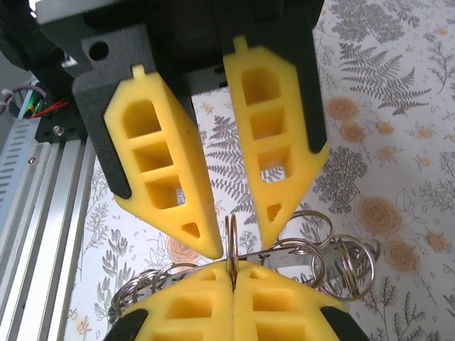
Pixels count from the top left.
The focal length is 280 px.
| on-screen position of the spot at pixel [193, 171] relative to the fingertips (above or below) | above |
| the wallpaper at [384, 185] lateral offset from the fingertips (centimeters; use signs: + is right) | 16.6 |
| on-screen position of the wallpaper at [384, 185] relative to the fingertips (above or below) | above |
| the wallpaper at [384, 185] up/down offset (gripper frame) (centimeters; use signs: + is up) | -6.7 |
